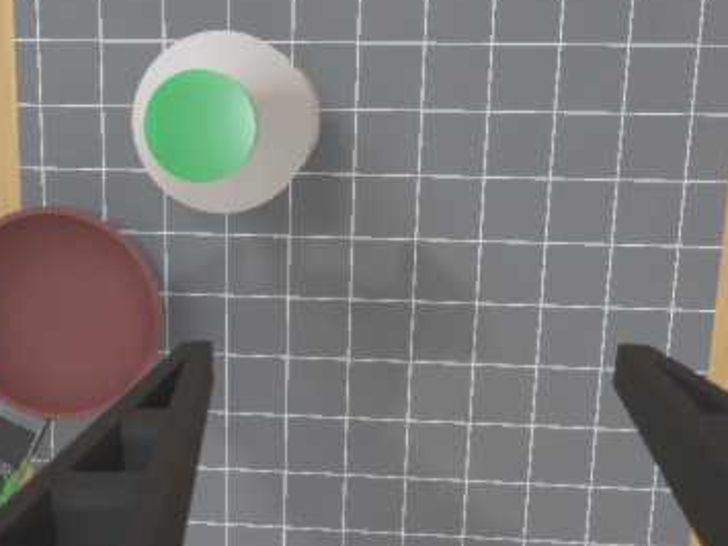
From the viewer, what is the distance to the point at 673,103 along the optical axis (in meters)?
0.359

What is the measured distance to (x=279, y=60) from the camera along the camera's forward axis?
25.9cm

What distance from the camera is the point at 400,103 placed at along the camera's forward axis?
356mm

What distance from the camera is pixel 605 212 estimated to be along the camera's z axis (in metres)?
0.367

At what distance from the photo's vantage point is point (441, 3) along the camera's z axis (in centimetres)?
34.9

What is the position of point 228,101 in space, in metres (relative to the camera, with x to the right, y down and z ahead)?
(-0.036, -0.045, 0.224)

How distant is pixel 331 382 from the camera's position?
0.379 meters

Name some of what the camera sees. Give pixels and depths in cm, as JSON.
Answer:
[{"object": "bottle", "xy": [222, 122], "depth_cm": 22.5}, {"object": "bowl", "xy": [54, 313], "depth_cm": 36.6}]

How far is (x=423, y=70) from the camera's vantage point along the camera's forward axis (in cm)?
35.4

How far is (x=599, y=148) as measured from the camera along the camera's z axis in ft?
1.187
